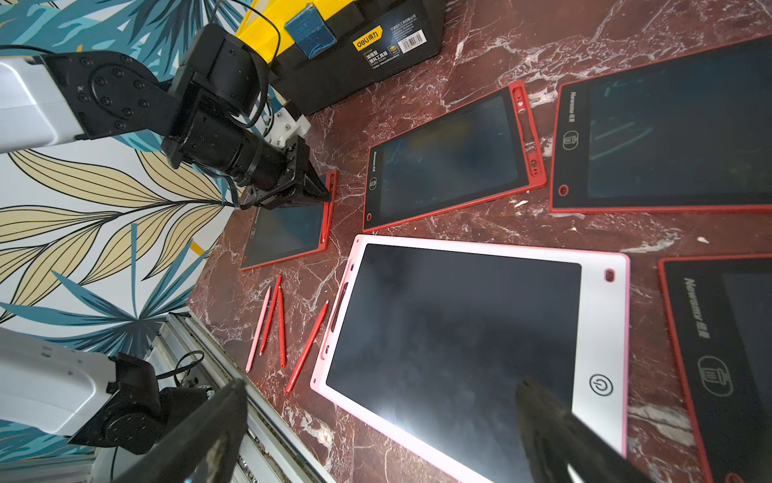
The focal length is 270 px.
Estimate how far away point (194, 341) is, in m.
0.52
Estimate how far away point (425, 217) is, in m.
0.33
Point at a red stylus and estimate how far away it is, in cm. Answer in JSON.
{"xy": [320, 319], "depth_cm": 35.9}
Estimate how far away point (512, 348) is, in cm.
22.9
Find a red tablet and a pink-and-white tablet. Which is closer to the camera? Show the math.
Red tablet: pixel (462, 162), depth ≈ 32.9 cm
Pink-and-white tablet: pixel (454, 319), depth ≈ 26.3 cm
Compare the depths: 26.3 < 32.9
Closer to the camera: pink-and-white tablet
